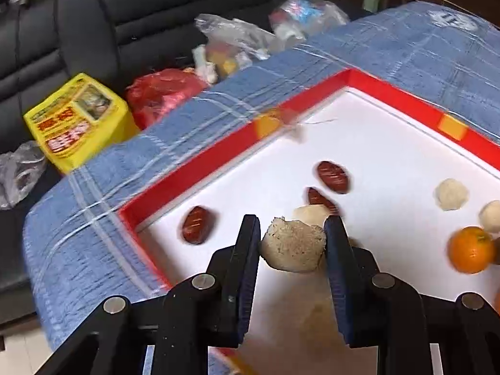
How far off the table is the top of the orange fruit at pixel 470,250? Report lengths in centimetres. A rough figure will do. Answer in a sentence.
It reaches 3 cm.

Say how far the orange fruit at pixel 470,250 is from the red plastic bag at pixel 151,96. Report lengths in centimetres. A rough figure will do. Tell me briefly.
About 70 cm, straight-line.

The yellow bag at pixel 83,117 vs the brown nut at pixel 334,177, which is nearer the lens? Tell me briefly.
The brown nut, by the look of it.

